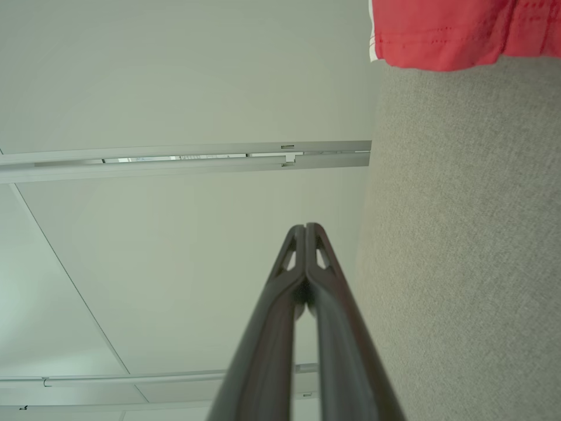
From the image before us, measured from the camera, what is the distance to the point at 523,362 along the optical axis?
0.507 ft

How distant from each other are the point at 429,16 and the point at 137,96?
0.536m

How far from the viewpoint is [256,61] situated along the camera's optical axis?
19.67 inches

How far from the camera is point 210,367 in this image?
3.341ft

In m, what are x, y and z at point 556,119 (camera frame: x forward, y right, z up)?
(0.125, 0.130, 0.043)

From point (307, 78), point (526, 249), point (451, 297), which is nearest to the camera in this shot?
point (526, 249)

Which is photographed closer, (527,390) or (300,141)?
(527,390)

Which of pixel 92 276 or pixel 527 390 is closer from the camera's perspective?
pixel 527 390

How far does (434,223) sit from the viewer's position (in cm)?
24.1

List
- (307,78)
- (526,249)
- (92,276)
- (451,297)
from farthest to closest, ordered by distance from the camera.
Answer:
(92,276), (307,78), (451,297), (526,249)

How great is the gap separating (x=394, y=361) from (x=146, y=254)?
1.989 feet

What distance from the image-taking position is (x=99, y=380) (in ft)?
3.465

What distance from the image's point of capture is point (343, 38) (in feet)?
1.582

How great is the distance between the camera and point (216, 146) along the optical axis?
22.94 inches

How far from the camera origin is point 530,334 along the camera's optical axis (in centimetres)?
14.8

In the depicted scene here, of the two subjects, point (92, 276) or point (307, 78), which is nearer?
point (307, 78)

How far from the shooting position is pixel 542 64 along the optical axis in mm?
130

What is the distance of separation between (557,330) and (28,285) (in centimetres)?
106.8

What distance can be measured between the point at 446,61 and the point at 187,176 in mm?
561

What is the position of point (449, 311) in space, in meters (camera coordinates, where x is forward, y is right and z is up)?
(0.224, 0.137, -0.082)

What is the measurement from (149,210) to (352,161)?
1.501 feet

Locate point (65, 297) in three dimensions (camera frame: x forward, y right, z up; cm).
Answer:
(81.2, -59.2, -24.0)

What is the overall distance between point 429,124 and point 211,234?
55.1 cm
